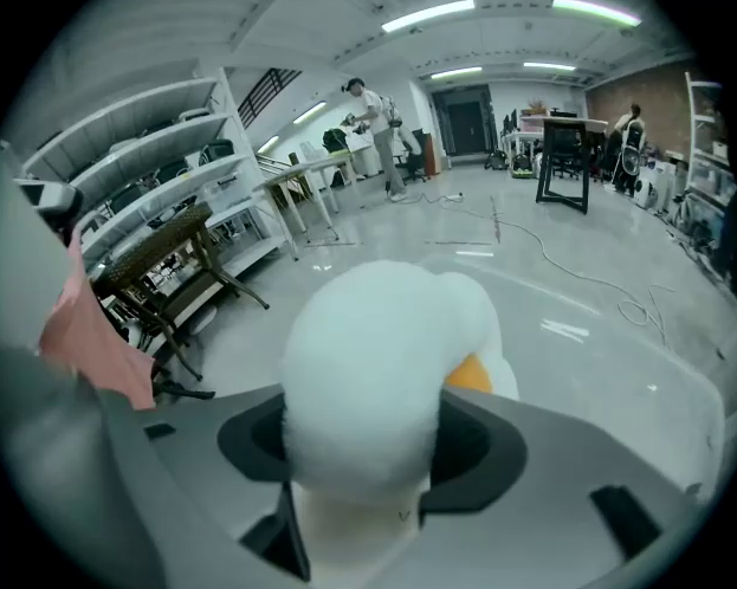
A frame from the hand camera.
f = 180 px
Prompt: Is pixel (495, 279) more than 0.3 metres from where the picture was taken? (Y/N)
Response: Y.

